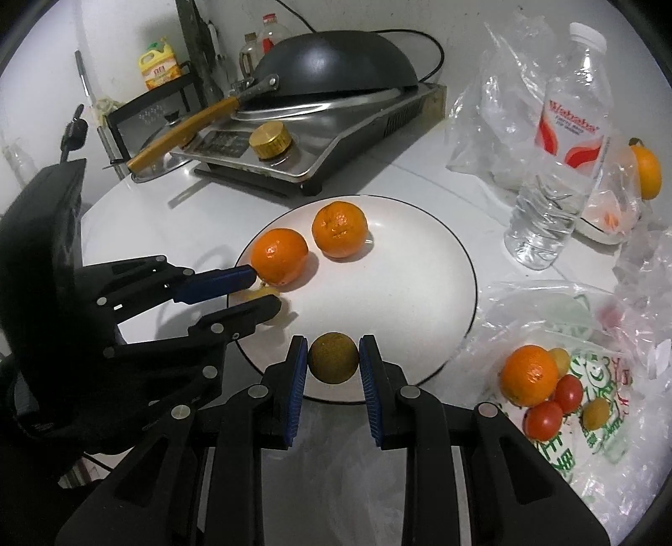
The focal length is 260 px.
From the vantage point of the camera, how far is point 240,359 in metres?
0.18

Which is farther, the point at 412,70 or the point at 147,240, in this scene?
the point at 412,70

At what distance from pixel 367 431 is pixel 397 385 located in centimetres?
7.3

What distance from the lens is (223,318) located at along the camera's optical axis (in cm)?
13.1

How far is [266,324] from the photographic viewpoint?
0.18m

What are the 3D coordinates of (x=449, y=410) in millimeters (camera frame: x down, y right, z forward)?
(44, 38, 70)

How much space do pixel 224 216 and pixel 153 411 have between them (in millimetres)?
258

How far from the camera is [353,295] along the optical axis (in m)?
0.19

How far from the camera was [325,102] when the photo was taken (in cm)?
26.8

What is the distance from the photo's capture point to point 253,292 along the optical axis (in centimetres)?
19.0

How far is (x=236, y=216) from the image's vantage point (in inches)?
11.34

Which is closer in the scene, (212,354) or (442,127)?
(212,354)

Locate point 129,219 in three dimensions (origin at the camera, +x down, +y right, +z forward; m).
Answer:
(-0.100, -0.364, 0.352)

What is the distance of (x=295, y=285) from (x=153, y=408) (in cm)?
14.1

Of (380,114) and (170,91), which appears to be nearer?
(380,114)

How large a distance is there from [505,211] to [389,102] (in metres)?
0.20

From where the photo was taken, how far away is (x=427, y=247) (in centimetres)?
19.8

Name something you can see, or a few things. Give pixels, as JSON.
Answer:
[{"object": "water bottle", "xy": [559, 168]}]
